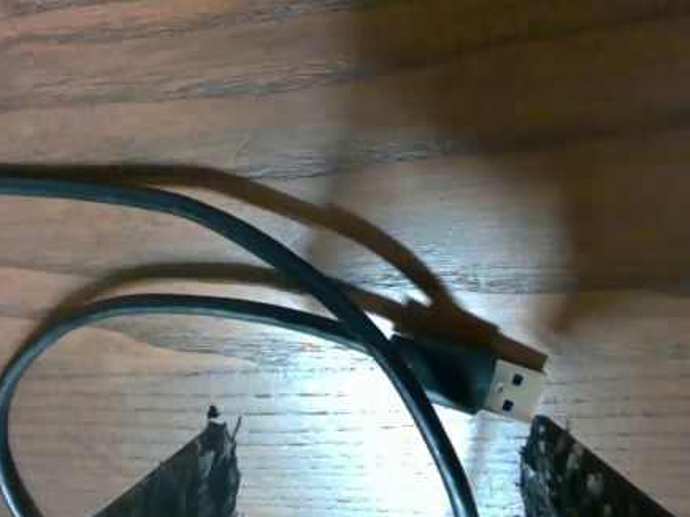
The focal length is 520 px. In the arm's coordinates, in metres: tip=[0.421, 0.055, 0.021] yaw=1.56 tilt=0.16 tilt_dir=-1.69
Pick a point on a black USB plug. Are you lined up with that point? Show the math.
Black USB plug: at (473, 382)
Spot straight below the gripper: (391, 378)
Gap right in the picture: about 0.019 m
Gap up in the picture: about 0.005 m
Picture right, in the arm's axes = (cos(yaw), sin(yaw)) = (cos(1.56), sin(1.56)) = (0.011, 1.000)
Picture up, in the arm's axes = (-sin(yaw), cos(yaw)) = (-1.000, 0.011)
Move = gap right * picture right + gap up * picture up = 0.019 * (0.011, 1.000) + 0.005 * (-1.000, 0.011) = (-0.005, 0.019) m
Goal = tip + move = (0.421, 0.055) + (-0.005, 0.019) = (0.416, 0.074) m
Length of the move = sqrt((-0.005)^2 + 0.019^2) = 0.01965 m
Lined up (within 0.02 m)? 0.01965 < 0.02, so yes
